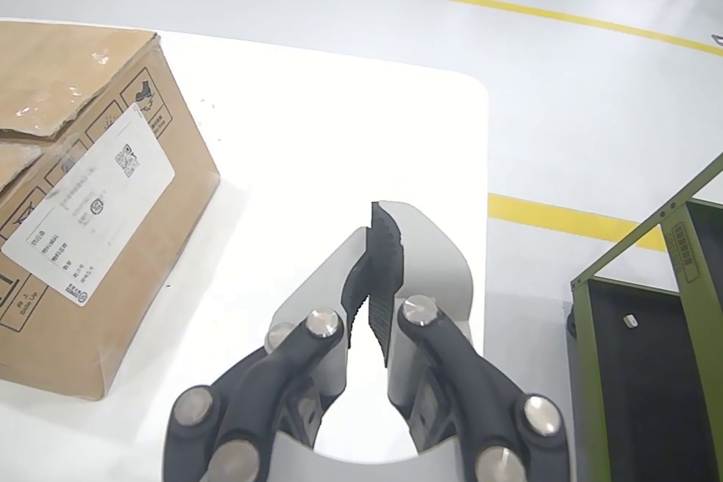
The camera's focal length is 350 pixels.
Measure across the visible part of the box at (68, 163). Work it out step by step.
Real size ~ 27.7 cm
Opposite edges: (68, 25), (68, 394)
Apparent size = 394 - 25 = 369 px
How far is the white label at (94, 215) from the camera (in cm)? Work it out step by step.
Real size ~ 13.1 cm
Opposite edges: (40, 278), (158, 142)
Apparent size = sqrt((158 - 40)**2 + (278 - 142)**2) = 180 px
Distance = focal length * real size / apparent size = 350 * 13.1 / 180 = 25.5 cm
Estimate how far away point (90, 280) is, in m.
0.25
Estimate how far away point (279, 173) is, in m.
0.41
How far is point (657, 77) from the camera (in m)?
1.69
